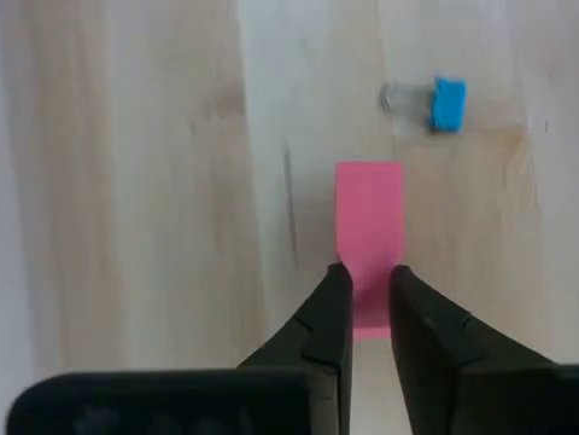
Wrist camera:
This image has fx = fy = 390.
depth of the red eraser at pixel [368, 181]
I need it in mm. Close to 99 mm.
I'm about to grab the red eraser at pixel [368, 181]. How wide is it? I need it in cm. I'd say 1.6 cm.
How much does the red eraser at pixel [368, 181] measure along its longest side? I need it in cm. It's 4.4 cm long.
